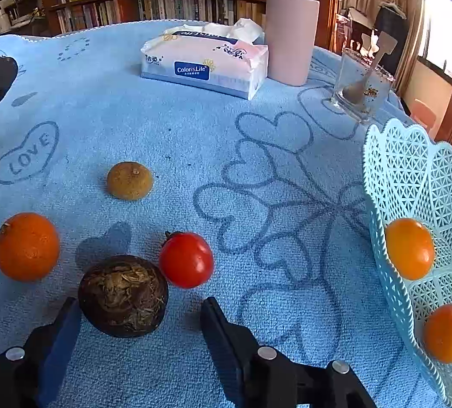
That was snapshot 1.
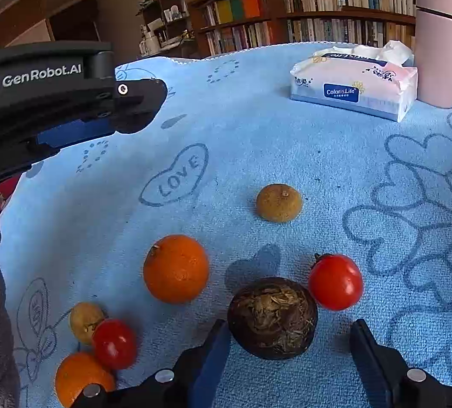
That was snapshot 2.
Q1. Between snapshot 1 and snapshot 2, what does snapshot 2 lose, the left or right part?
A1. right

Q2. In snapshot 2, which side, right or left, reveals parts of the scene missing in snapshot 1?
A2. left

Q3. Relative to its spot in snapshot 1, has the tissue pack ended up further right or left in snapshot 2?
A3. right

